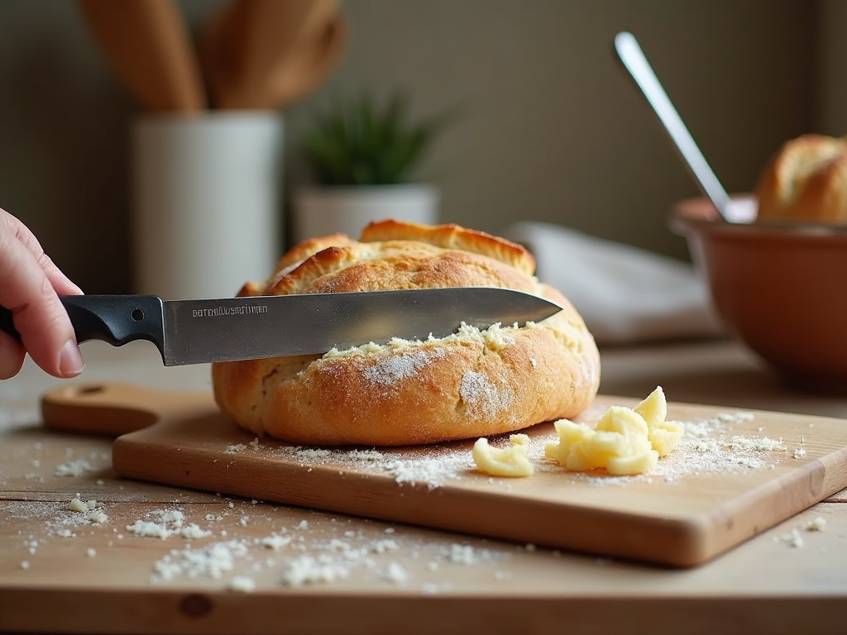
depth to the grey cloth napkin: 4.0 feet
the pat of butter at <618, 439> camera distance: 2.5 feet
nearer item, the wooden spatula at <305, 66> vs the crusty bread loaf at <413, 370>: the crusty bread loaf
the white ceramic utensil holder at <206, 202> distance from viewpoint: 4.0 feet
